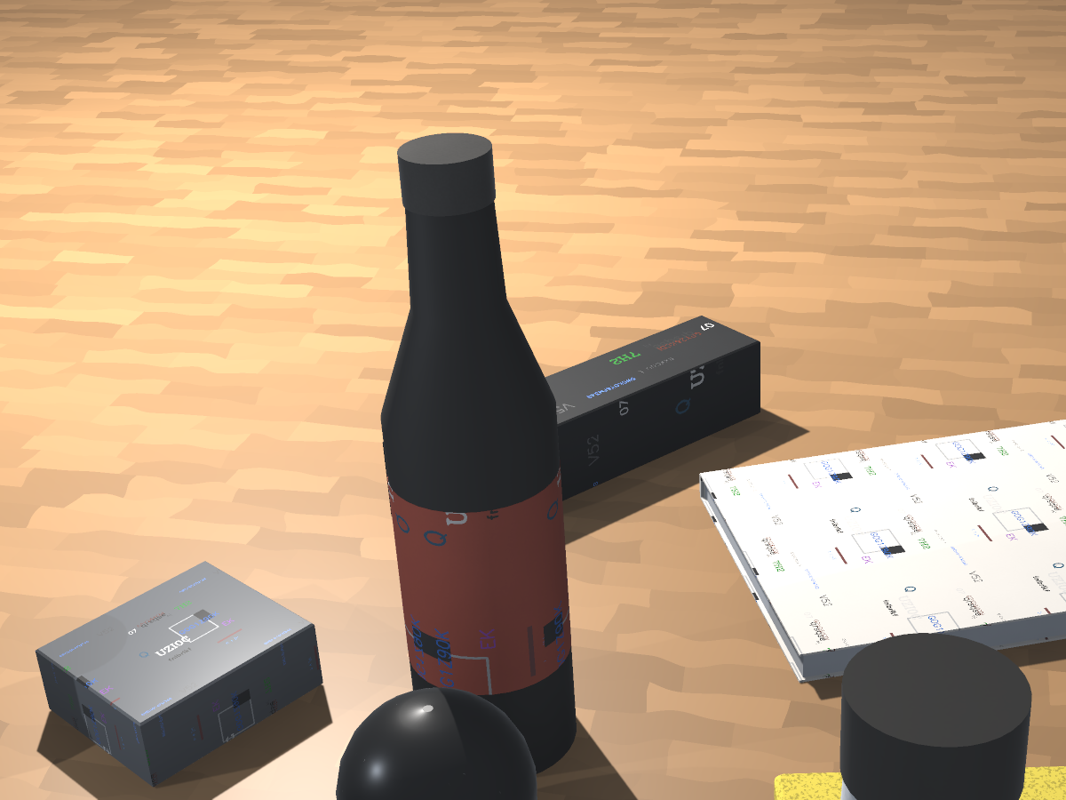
In the real scene, the box at column 179, row 670 and the bottle at column 475, row 461 are separated by 16.4 cm, point to point.
Weighing the box at column 179, row 670 against the bottle at column 475, row 461 for camera distance, the nearer is the bottle.
Point column 776, row 629 lies at a distance from point column 920, row 460 of about 13.6 cm.
Between point column 920, row 460 and point column 568, row 788, the one lying at greater depth is point column 920, row 460.
In this image, the depth of point column 563, row 548 is roughly 58.7 cm.
The estimated depth of point column 776, row 629 from the camera is 67.5 cm.
From where the picture was taken, point column 779, row 96 is about 129.8 cm away.
